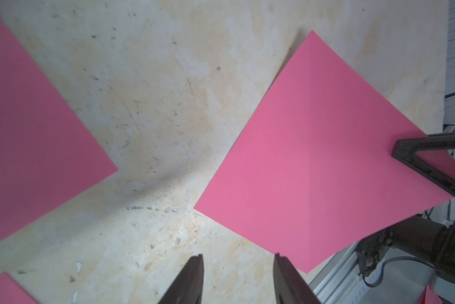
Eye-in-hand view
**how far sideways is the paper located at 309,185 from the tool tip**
84mm right

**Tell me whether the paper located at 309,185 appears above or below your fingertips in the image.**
above

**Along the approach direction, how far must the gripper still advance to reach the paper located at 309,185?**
94mm

